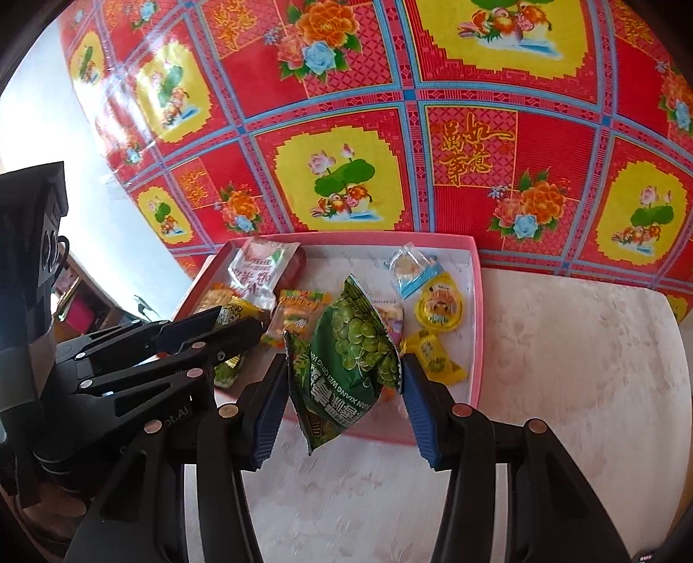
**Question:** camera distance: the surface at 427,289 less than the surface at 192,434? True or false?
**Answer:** false

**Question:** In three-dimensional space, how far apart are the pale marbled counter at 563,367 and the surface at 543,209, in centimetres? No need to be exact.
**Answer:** approx. 13 centimetres

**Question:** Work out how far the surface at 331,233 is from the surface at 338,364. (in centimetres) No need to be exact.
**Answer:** approx. 18 centimetres

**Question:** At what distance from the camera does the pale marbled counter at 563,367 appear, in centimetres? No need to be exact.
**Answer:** approx. 15 centimetres

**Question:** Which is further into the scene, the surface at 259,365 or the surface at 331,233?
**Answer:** the surface at 331,233

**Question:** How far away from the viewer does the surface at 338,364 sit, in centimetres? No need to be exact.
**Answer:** approx. 11 centimetres

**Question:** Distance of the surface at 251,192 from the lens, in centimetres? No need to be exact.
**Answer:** approx. 25 centimetres

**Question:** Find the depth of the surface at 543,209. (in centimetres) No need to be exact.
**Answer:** approx. 16 centimetres

